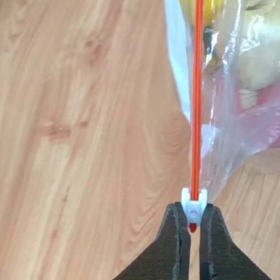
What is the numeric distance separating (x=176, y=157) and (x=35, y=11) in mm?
217

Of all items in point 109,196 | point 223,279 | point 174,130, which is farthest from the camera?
point 109,196

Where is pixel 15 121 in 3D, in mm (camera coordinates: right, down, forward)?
(-126, -18, 456)

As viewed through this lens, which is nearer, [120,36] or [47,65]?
[120,36]

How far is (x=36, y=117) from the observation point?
0.44m

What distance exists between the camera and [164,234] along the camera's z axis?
4.55 inches

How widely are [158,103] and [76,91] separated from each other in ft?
0.29

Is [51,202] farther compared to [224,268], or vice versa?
[51,202]

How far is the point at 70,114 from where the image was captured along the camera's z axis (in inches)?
16.75

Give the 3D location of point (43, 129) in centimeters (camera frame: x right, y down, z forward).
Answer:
(-9.5, -1.0, 44.0)

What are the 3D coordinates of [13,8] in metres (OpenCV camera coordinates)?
(-0.129, -0.137, 0.466)

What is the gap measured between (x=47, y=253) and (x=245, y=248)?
0.666 feet

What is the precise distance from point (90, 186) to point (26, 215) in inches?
3.25

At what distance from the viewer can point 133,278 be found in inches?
3.36

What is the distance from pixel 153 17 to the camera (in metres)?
0.39

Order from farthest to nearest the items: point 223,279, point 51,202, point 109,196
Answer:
point 51,202
point 109,196
point 223,279

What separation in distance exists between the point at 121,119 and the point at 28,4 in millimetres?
164

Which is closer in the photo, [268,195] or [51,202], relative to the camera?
[268,195]

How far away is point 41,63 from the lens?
1.461ft

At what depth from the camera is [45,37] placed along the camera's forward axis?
1.458 ft

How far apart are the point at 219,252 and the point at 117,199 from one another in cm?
30.0

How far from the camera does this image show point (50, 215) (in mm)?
430

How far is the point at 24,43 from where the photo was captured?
456 millimetres
